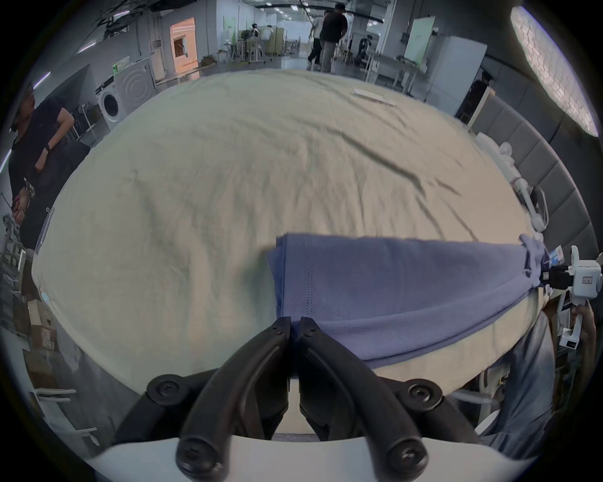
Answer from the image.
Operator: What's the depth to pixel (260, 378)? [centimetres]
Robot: Looks like 5.7 centimetres.
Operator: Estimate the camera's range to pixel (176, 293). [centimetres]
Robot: Its depth is about 13.3 centimetres.
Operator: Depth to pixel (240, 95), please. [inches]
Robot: It's roughly 14.6 inches from the lens.
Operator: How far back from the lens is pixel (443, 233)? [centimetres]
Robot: Roughly 19.4 centimetres.
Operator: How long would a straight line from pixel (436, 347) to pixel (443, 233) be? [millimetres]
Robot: roughly 149 millimetres
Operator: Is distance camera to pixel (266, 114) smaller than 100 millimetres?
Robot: Nope
